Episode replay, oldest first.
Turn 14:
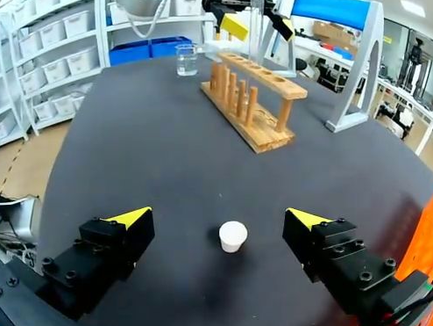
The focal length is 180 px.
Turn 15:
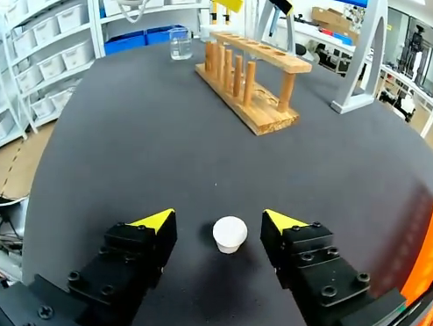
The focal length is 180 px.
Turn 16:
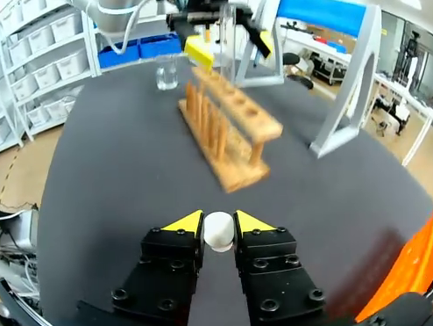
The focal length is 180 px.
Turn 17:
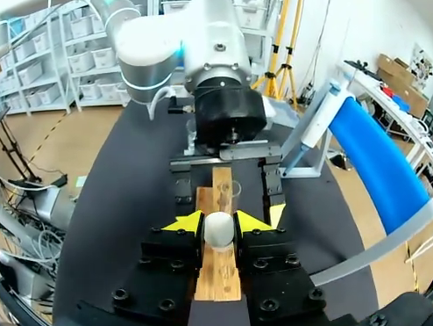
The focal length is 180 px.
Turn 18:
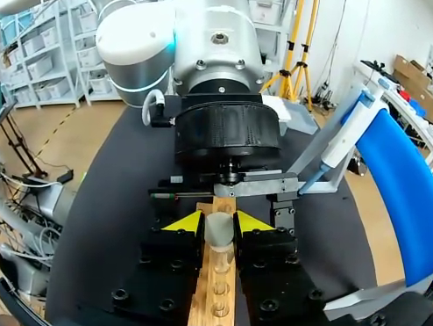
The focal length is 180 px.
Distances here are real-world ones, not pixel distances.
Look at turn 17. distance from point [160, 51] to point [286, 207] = 40 cm.
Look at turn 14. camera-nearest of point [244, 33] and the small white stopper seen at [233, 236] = The small white stopper seen at [233, 236].
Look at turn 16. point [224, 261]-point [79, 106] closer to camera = Point [224, 261].
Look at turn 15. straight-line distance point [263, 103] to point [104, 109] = 25 cm.
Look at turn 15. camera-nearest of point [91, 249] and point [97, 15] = Point [91, 249].
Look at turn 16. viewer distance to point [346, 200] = 22 cm.
